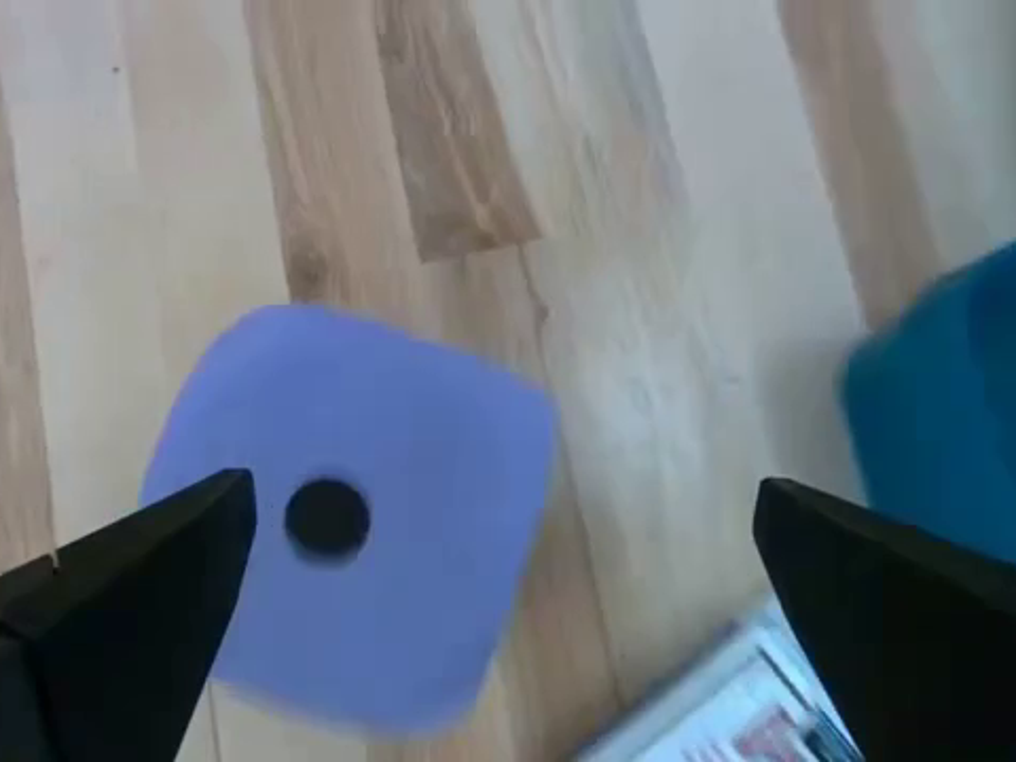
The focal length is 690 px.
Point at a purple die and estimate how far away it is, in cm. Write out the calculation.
Pixel: (331, 403)
Opposite edges: (273, 701), (401, 333)
Size in the image = sqrt((401 - 273)^2 + (701 - 333)^2) = 390 px
True size ≈ 7.5 cm
Depth = focal length * true size / size in the image = 690 * 7.5 / 390 = 13.3 cm
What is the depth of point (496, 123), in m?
0.225
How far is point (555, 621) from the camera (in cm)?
20.4
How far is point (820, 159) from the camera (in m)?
0.217
